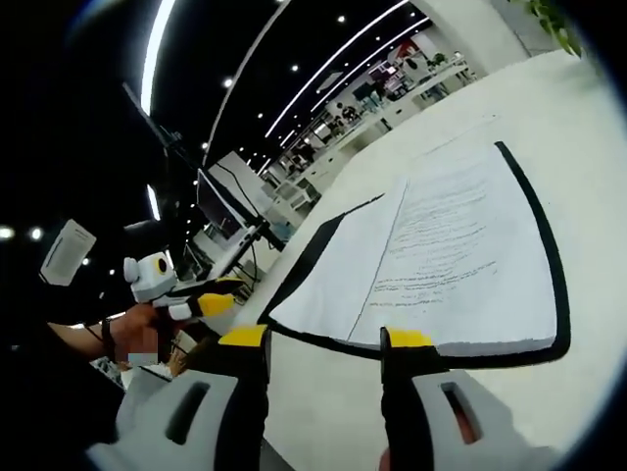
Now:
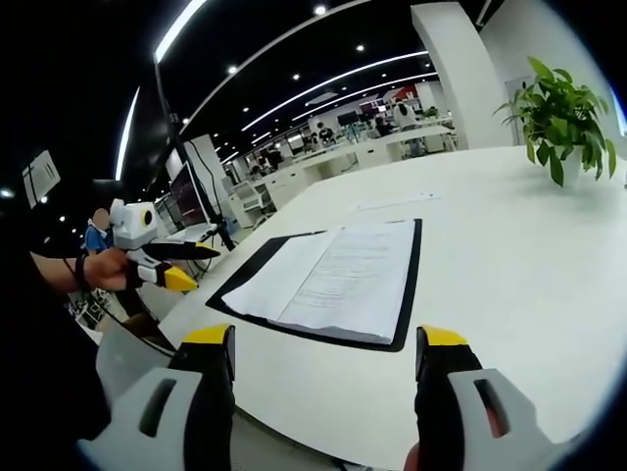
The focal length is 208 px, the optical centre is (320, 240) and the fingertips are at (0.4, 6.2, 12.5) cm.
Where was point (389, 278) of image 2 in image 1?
[516, 221]
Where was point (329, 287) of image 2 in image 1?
[422, 266]
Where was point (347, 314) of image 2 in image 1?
[472, 307]
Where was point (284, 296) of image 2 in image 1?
[355, 297]
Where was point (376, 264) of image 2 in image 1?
[482, 208]
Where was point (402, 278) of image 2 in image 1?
[529, 215]
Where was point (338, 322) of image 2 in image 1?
[459, 328]
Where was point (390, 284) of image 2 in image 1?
[523, 230]
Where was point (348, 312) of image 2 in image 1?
[472, 302]
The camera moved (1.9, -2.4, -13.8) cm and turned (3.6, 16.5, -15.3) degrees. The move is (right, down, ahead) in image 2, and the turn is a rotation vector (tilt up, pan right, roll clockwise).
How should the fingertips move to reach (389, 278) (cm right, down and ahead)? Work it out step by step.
Same point in image 1: (516, 221)
Lens distortion: too large to triangulate
Depth by eye ≈ 30.4 cm
Right of the camera ≈ 10.5 cm
Down from the camera ≈ 5.8 cm
Offset = (right, down, depth) - fingertips = (10.5, 5.8, 30.4) - (0.4, 6.2, 12.5) = (10.1, -0.4, 17.9) cm
Between the fingers? no
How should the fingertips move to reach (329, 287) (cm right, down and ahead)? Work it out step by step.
Same point in image 1: (422, 266)
Lens distortion: too large to triangulate
Depth by eye ≈ 34.1 cm
Right of the camera ≈ 1.5 cm
Down from the camera ≈ 7.9 cm
Offset = (right, down, depth) - fingertips = (1.5, 7.9, 34.1) - (0.4, 6.2, 12.5) = (1.1, 1.7, 21.6) cm
Between the fingers? no
